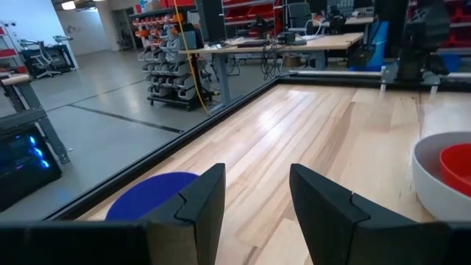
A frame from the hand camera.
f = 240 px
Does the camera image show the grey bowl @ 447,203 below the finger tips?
Yes.
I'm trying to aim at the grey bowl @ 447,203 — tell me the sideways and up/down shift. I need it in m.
0.19m to the right and 0.09m down to line up with the grey bowl @ 447,203.
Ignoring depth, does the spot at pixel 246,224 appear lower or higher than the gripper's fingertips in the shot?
In the shot, the spot at pixel 246,224 appears lower than the gripper's fingertips.
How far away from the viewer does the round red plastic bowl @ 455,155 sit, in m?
The round red plastic bowl @ 455,155 sits about 0.30m away.
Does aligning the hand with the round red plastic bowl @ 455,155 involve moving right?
Yes
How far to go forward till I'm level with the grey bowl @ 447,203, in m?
0.10m forward.
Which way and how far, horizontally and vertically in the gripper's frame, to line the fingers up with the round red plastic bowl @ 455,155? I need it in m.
In the end effector's frame, pointing the fingers straight at the round red plastic bowl @ 455,155 calls for a shift of 0.26m to the right and 0.07m down.
